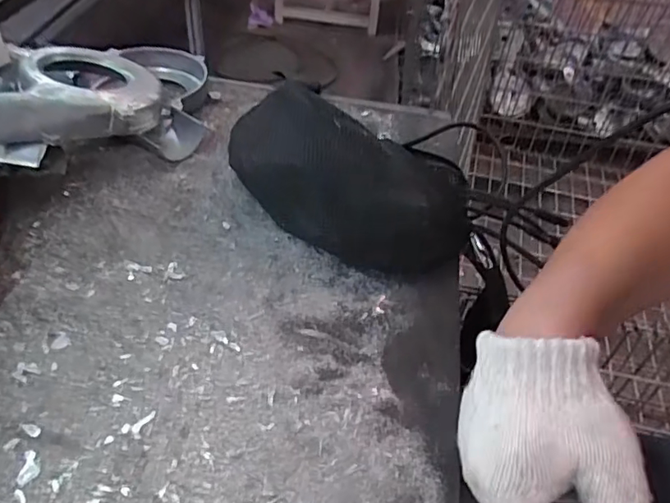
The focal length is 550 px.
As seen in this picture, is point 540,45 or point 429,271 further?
point 540,45

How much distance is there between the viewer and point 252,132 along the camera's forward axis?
0.537m

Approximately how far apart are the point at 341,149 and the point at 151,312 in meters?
0.218

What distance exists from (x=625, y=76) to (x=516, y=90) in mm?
313

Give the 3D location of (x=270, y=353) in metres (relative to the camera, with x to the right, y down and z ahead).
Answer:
(-0.049, 0.078, 0.421)

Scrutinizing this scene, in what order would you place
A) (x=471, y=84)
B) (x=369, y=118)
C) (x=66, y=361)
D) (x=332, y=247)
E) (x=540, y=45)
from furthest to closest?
(x=540, y=45) > (x=471, y=84) > (x=369, y=118) > (x=332, y=247) > (x=66, y=361)

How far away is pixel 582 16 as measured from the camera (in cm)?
156.0

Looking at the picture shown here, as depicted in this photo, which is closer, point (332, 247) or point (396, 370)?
point (396, 370)

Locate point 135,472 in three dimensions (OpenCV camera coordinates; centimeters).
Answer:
(-12.6, 14.0, 34.9)

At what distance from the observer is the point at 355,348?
1.410 ft

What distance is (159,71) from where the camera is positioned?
696 mm

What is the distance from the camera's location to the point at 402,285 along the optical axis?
1.573 ft

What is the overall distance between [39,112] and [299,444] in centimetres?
37.6

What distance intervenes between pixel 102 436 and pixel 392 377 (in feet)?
0.673

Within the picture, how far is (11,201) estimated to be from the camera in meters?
0.518

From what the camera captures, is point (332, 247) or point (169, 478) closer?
point (169, 478)

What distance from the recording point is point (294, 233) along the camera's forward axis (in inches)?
19.90

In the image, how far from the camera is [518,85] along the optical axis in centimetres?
161.4

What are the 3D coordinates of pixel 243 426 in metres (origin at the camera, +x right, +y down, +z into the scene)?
(-0.063, 0.119, 0.377)

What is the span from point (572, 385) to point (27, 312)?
39.1 centimetres

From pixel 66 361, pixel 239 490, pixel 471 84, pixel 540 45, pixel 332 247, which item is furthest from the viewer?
pixel 540 45

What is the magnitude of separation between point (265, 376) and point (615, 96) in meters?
1.587

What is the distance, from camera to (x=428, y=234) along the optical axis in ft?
1.597
